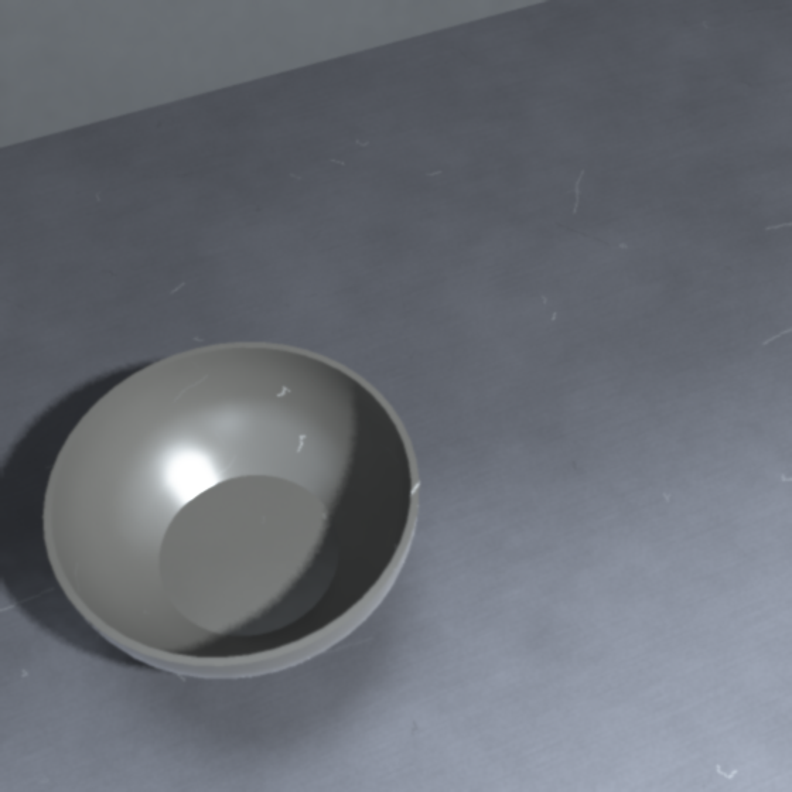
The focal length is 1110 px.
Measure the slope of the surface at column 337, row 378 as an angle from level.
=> around 84°
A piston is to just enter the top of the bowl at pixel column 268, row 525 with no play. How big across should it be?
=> around 0.08 m
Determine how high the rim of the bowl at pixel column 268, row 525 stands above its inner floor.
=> around 0.03 m
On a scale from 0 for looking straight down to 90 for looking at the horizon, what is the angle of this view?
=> around 36°
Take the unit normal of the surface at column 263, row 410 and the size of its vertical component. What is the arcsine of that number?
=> around 37°
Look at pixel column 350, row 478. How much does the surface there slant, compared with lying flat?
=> around 45°
